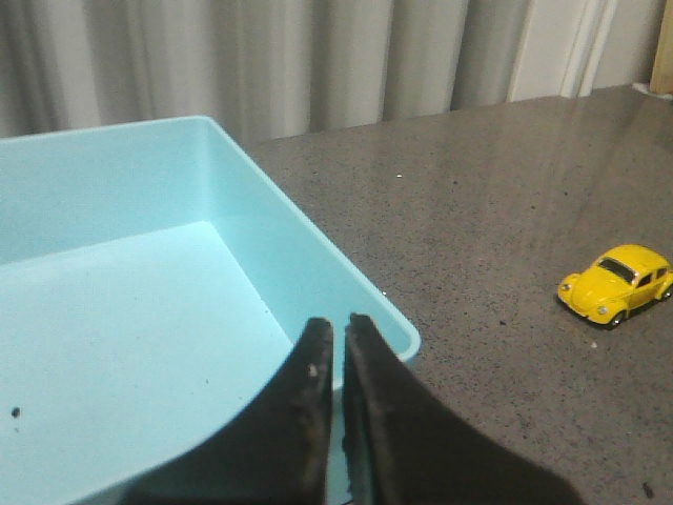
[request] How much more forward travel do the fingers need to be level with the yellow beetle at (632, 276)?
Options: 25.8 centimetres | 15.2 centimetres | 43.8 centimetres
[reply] 25.8 centimetres
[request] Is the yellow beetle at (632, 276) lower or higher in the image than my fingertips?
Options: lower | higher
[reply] higher
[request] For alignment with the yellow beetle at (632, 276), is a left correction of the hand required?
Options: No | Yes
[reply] No
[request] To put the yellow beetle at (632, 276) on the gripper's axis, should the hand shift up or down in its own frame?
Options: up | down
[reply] down
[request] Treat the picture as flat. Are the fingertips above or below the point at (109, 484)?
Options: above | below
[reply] above
